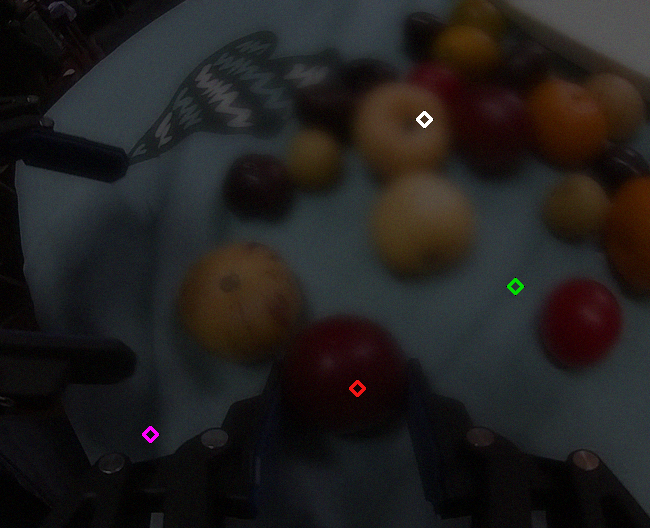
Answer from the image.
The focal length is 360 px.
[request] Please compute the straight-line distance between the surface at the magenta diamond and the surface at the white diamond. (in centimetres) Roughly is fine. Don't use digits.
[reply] Eighteen centimetres
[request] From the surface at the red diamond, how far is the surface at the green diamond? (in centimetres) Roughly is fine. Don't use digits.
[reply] Eight centimetres
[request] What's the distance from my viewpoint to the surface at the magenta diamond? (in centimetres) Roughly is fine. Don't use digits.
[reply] Thirteen centimetres
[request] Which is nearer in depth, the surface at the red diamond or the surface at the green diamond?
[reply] The surface at the red diamond
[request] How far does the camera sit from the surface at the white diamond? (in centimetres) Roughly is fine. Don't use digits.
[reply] Fourteen centimetres
